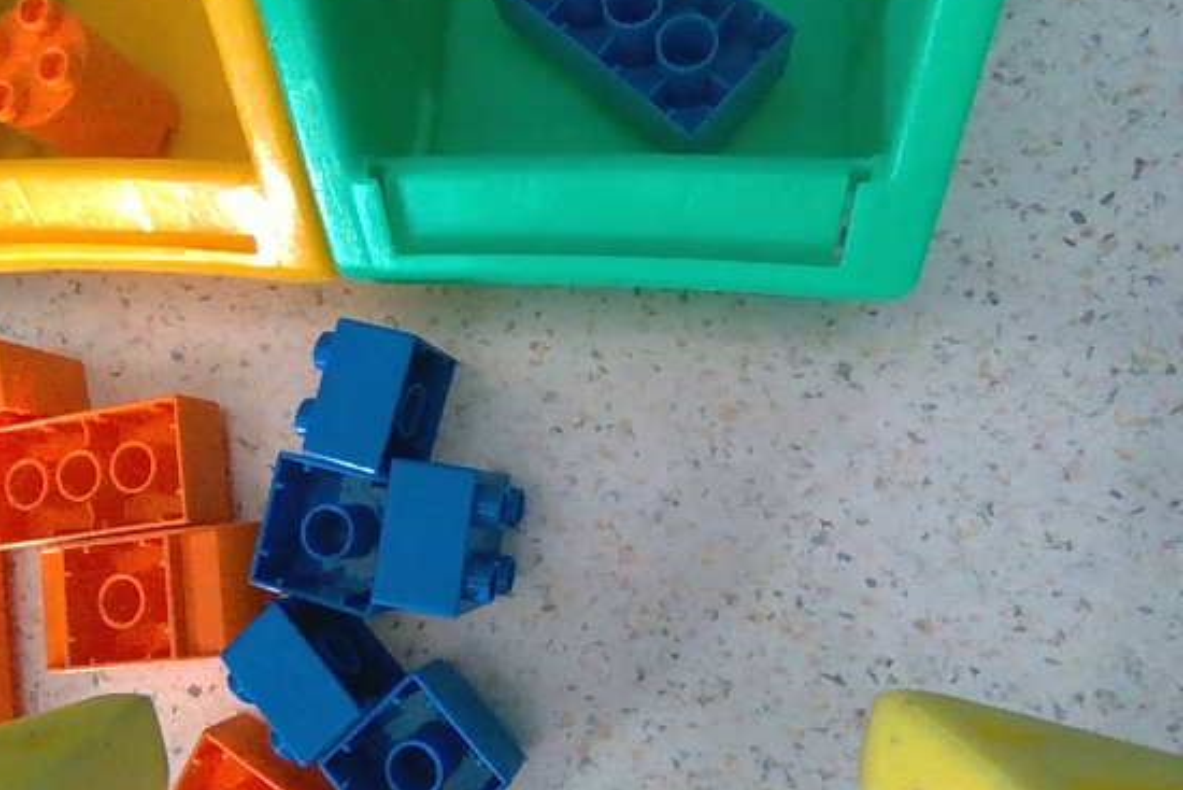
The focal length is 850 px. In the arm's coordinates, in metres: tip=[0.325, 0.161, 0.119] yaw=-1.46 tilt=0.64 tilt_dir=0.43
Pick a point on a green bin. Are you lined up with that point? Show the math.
Green bin: at (601, 220)
Spot straight below the gripper: (614, 635)
Error right in the image ≈ 0.004 m
Error up in the image ≈ 0.084 m
Image right, in the arm's axes = (cos(yaw), sin(yaw)) = (cos(-1.46), sin(-1.46)) = (0.111, -0.994)
Image up, in the arm's axes = (-sin(yaw), cos(yaw)) = (0.994, 0.111)
Move = error right × image right + error up × image up = 0.004 × (0.111, -0.994) + 0.084 × (0.994, 0.111) = (0.084, 0.005) m
Goal = tip + move = (0.325, 0.161) + (0.084, 0.005) = (0.409, 0.166) m
Length of the move = √(0.084² + 0.005²) = 0.084 m
Lined up (within 0.02 m)? 0.084 ≥ 0.02, so no
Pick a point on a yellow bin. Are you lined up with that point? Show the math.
Yellow bin: at (87, 201)
Spot straight below the gripper: (614, 635)
Error right in the image ≈ -0.114 m
Error up in the image ≈ 0.101 m
Image right, in the arm's axes = (cos(yaw), sin(yaw)) = (cos(-1.46), sin(-1.46)) = (0.111, -0.994)
Image up, in the arm's axes = (-sin(yaw), cos(yaw)) = (0.994, 0.111)
Move = error right × image right + error up × image up = -0.114 × (0.111, -0.994) + 0.101 × (0.994, 0.111) = (0.088, 0.125) m
Goal = tip + move = (0.325, 0.161) + (0.088, 0.125) = (0.413, 0.286) m
Length of the move = √(0.088² + 0.125²) = 0.153 m
Lined up (within 0.02 m)? 0.153 ≥ 0.02, so no
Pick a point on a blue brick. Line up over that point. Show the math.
Blue brick: at (644, 18)
Spot straight below the gripper: (614, 635)
Error right in the image ≈ 0.013 m
Error up in the image ≈ 0.139 m
Image right, in the arm's axes = (cos(yaw), sin(yaw)) = (cos(-1.46), sin(-1.46)) = (0.111, -0.994)
Image up, in the arm's axes = (-sin(yaw), cos(yaw)) = (0.994, 0.111)
Move = error right × image right + error up × image up = 0.013 × (0.111, -0.994) + 0.139 × (0.994, 0.111) = (0.140, 0.003) m
Goal = tip + move = (0.325, 0.161) + (0.140, 0.003) = (0.465, 0.164) m
Length of the move = √(0.140² + 0.003²) = 0.140 m
Lined up before the move (within 0.02 m)? 0.140 ≥ 0.02, so no
